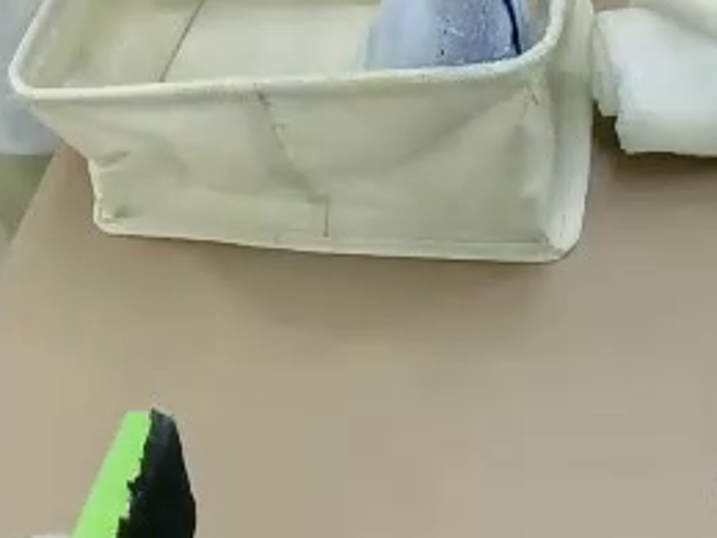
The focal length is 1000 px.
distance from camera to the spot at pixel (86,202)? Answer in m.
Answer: 0.590 m or so.
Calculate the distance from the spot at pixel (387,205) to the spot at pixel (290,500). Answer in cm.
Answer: roughly 15.3 cm
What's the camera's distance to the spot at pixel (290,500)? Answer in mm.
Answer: 467 mm or so.
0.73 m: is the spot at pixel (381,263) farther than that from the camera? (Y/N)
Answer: N
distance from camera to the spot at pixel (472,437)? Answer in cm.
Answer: Roughly 47.0 cm from the viewpoint.
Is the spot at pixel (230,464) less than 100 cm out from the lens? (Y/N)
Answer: Y
